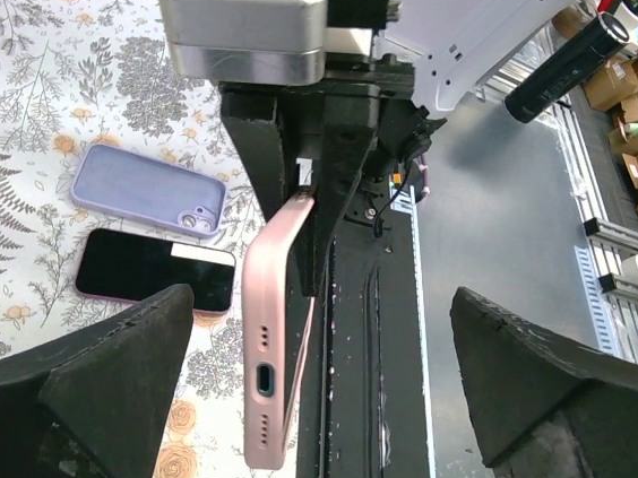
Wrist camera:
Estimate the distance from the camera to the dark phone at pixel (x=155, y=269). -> 43.9 cm.
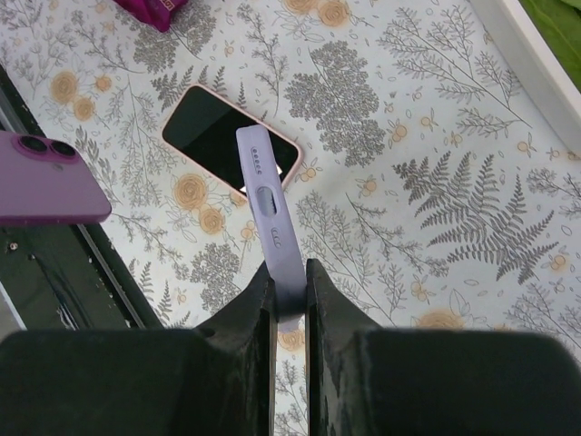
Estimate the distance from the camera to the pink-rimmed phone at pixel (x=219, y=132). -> 37.0 cm.
